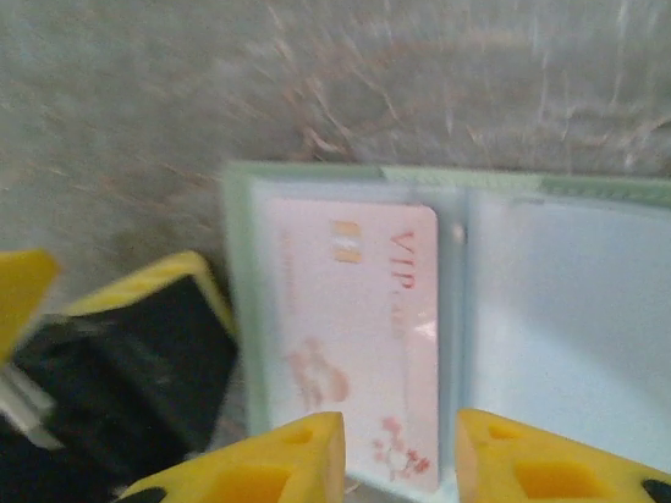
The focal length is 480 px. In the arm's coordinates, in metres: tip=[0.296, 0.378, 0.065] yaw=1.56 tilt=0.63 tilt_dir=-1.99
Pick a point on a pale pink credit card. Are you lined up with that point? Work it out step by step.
Pale pink credit card: at (355, 264)
Spot straight below the gripper: (485, 354)
Offset right in the picture ≈ -0.037 m
Offset up in the picture ≈ 0.022 m
Picture right, in the arm's axes = (cos(yaw), sin(yaw)) = (cos(1.56), sin(1.56)) = (0.011, 1.000)
Picture up, in the arm's axes = (-sin(yaw), cos(yaw)) = (-1.000, 0.011)
Move = offset right × picture right + offset up × picture up = -0.037 × (0.011, 1.000) + 0.022 × (-1.000, 0.011) = (-0.022, -0.037) m
Target = tip + move = (0.296, 0.378) + (-0.022, -0.037) = (0.274, 0.341) m
Distance to move = √((-0.022)² + (-0.037)²) = 0.043 m
Lined up (within 0.02 m)? 0.043 ≥ 0.02, so no
